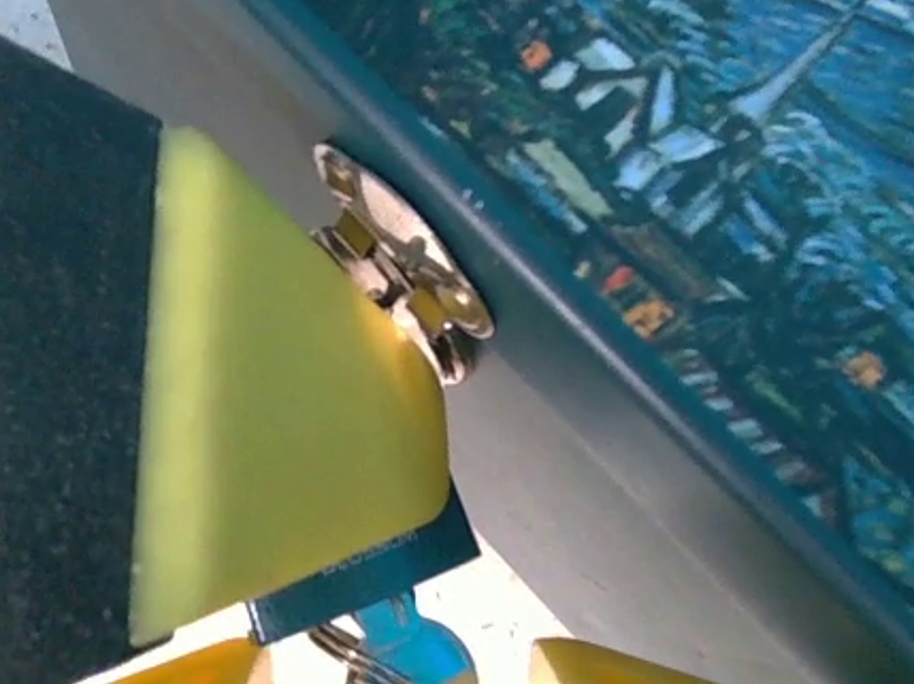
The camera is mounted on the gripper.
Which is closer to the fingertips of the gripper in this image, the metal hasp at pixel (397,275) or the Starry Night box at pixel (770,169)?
The metal hasp.
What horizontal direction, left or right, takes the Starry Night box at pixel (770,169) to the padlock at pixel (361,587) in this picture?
Left.
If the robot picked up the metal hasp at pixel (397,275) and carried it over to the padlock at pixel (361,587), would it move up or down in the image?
Down.
